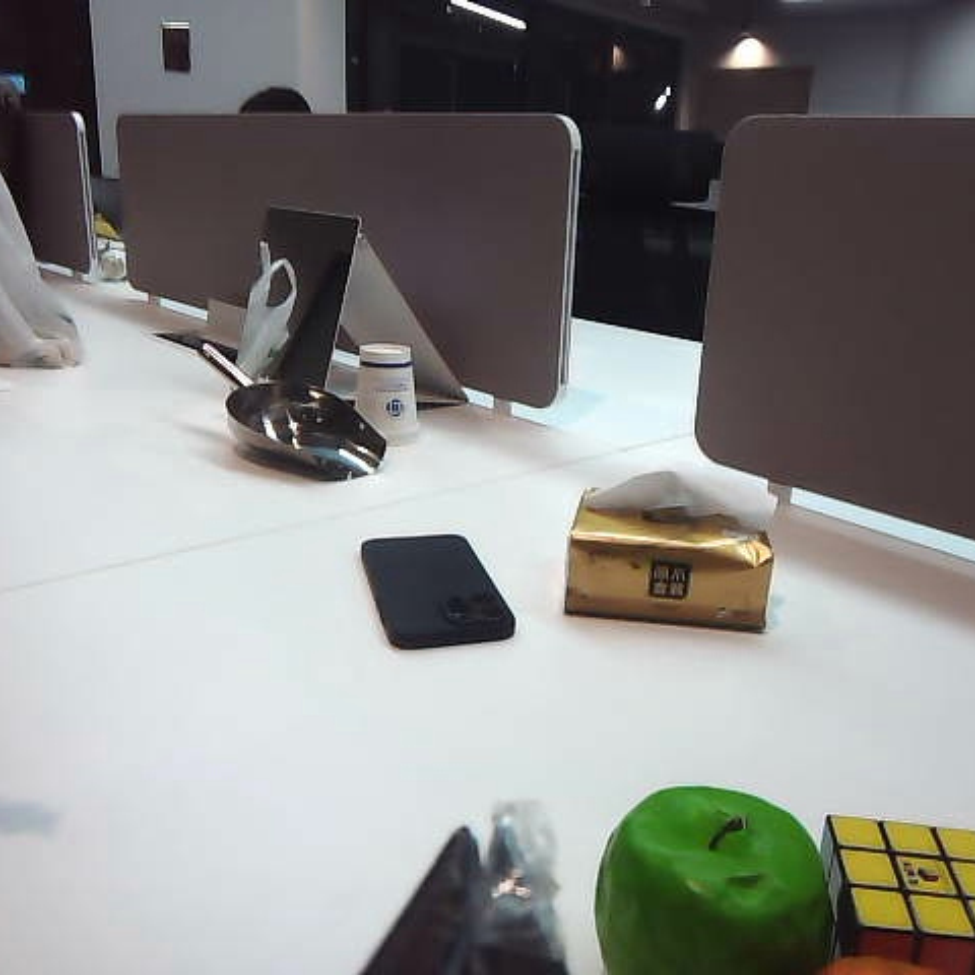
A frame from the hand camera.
Lateral shift needed to align the end effector with the apple seen at [709, 872]? No need to be exact.

Estimate: 5 cm to the right.

Lateral shift needed to align the end effector with the cube seen at [921, 894]? No need to be exact.

Estimate: 12 cm to the right.

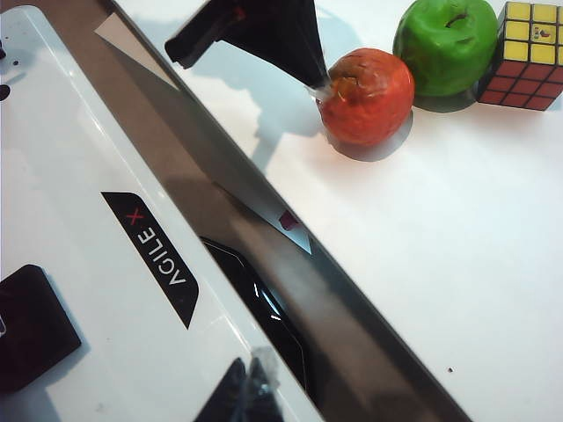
Lateral shift needed to align the end effector with the cube? No need to be exact.

Estimate: 19 cm to the right.

Lateral shift needed to align the end effector with the apple seen at [444, 37]? No need to be exact.

Estimate: 12 cm to the right.

